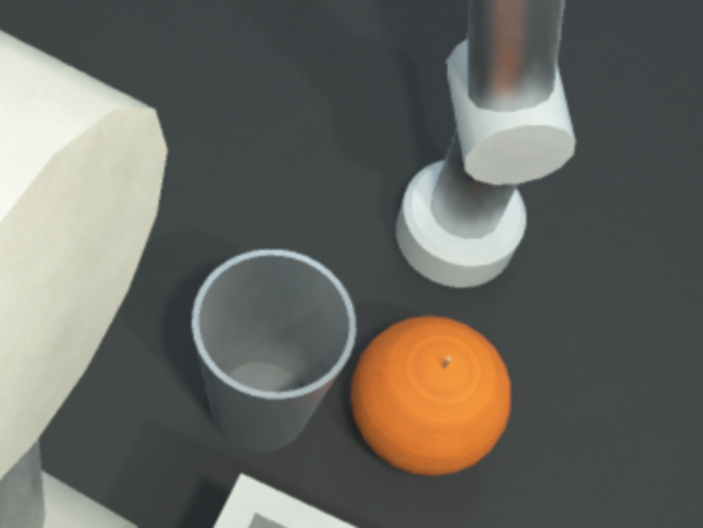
Between the spot at column 674, row 92 and the spot at column 32, row 389, the object deeper in the scene is the spot at column 674, row 92.
In this photo, of the spot at column 32, row 107 and the cup @ column 271, row 344, the more distant one is the cup @ column 271, row 344.
The camera depth at the spot at column 289, row 364 is 0.677 m.
Looking at the spot at column 401, row 79 and the spot at column 470, row 137, what sits nearer the lens is the spot at column 470, row 137.
The distance from the camera to the spot at column 595, row 390 is 0.709 m.
